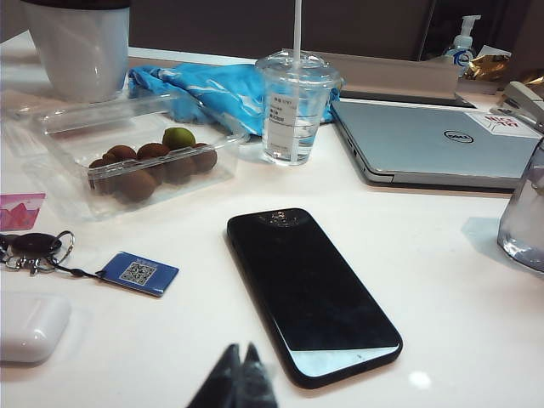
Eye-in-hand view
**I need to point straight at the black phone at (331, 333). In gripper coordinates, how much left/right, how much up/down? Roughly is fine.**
Right: 4 cm and down: 12 cm.

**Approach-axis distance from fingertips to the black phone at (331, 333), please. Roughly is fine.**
12 cm.

